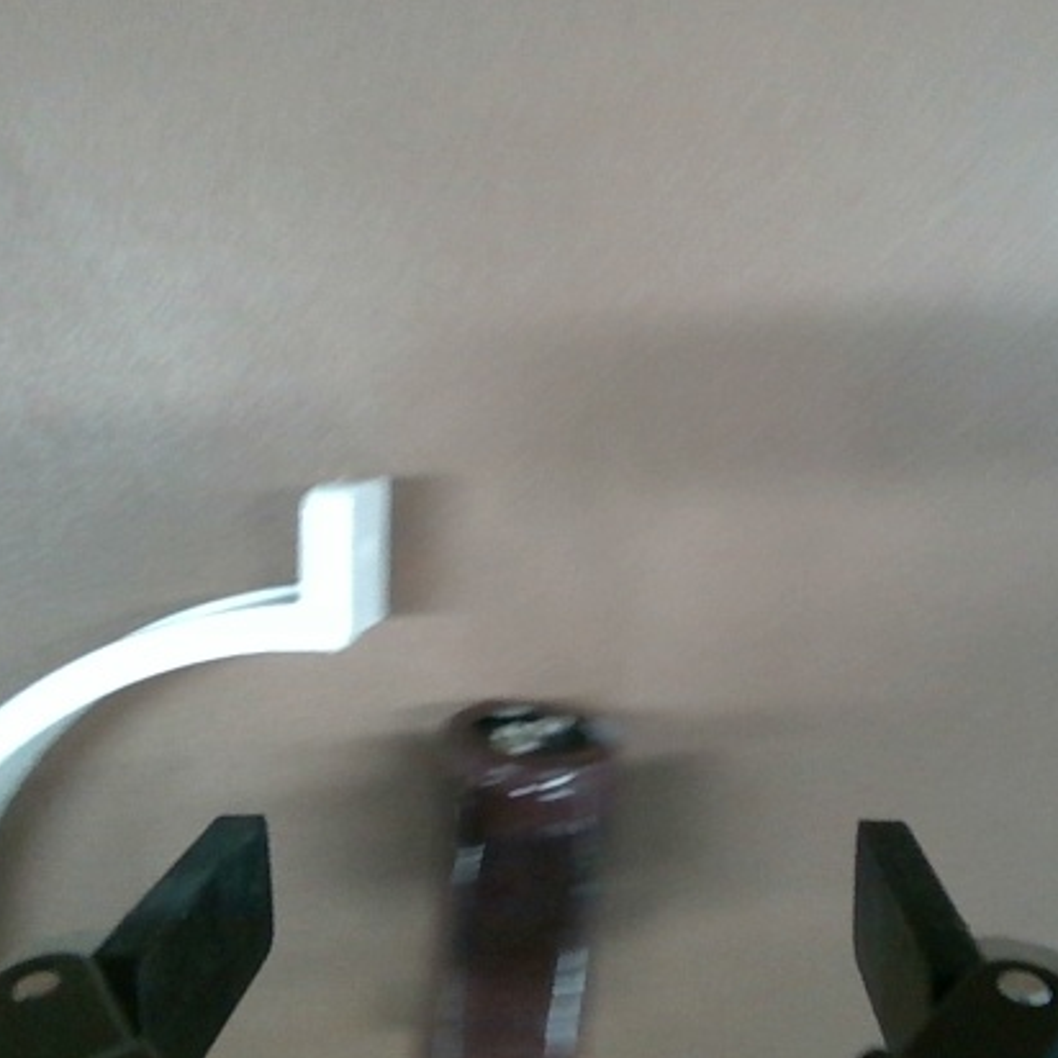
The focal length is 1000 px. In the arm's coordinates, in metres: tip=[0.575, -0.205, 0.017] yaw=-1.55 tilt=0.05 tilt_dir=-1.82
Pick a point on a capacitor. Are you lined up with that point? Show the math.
Capacitor: pixel (525, 902)
Going straight down, the gripper lands at: (562, 875)
Gap right in the image ≈ -0.006 m
Gap up in the image ≈ -0.002 m
Image right, in the arm's axes = (cos(yaw), sin(yaw)) = (cos(-1.55), sin(-1.55)) = (0.021, -1.000)
Image up, in the arm's axes = (-sin(yaw), cos(yaw)) = (1.000, 0.021)
Move = gap right × image right + gap up × image up = -0.006 × (0.021, -1.000) + (-0.002) × (1.000, 0.021) = (-0.002, 0.006) m
Target = tip + move = (0.575, -0.205) + (-0.002, 0.006) = (0.573, -0.199) m
Distance to move = √((-0.002)² + 0.006²) = 0.006 m
Lined up (within 0.02 m)? 0.006 < 0.02, so yes
